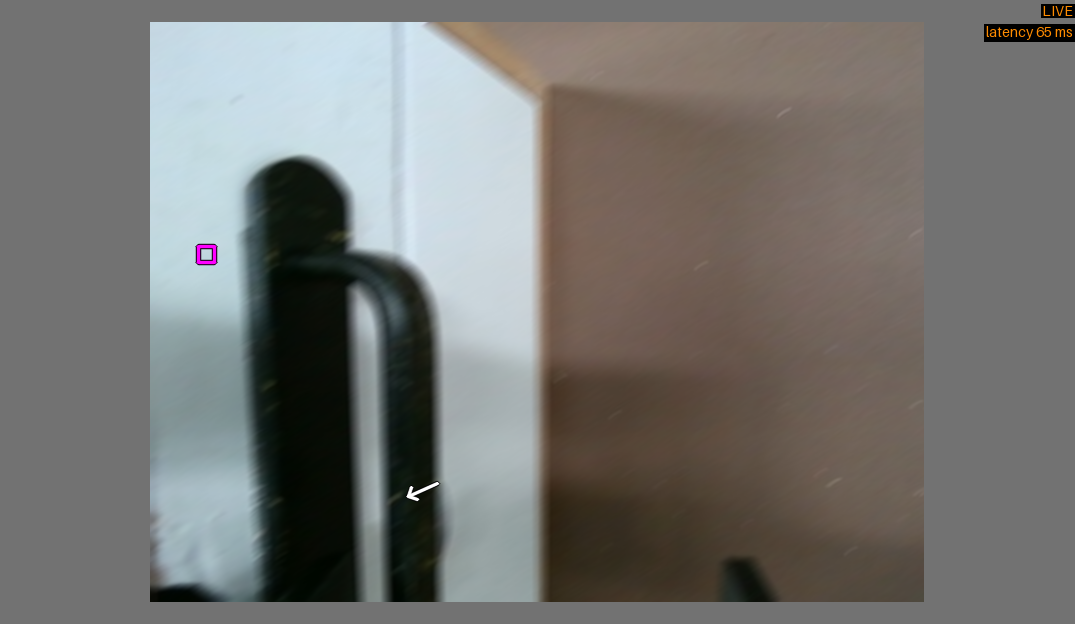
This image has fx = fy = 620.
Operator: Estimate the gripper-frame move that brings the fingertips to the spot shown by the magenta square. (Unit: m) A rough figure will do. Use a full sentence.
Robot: My fingers reach the spot shown by the magenta square once I move 0.06 m left, 0.09 m up and 0.03 m back.
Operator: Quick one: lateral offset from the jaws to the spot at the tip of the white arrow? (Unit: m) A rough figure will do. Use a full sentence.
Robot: The off-center distance of the spot at the tip of the white arrow from the gripper centerline is 0.03 m left.
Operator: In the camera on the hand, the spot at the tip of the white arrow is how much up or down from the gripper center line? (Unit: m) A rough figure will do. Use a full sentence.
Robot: The vertical component of the spot at the tip of the white arrow's offset from the gripper axis, in the wrist image, is 0.03 m up.
